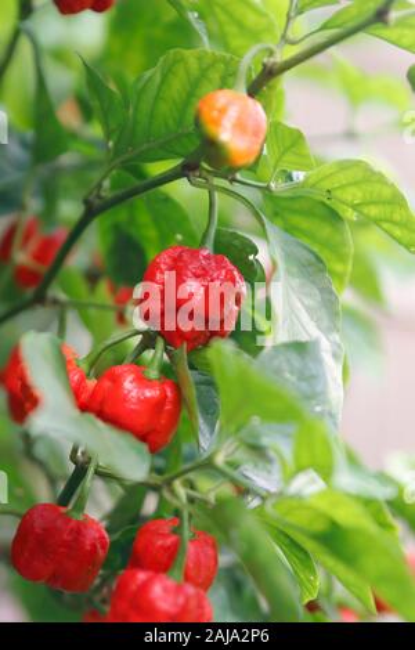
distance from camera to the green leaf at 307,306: 677 millimetres
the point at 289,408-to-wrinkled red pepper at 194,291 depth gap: 95 millimetres
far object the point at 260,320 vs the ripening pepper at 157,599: the point at 260,320
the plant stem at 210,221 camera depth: 686 millimetres
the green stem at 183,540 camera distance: 600 millimetres
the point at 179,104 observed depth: 702 millimetres
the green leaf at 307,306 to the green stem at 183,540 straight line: 124 millimetres
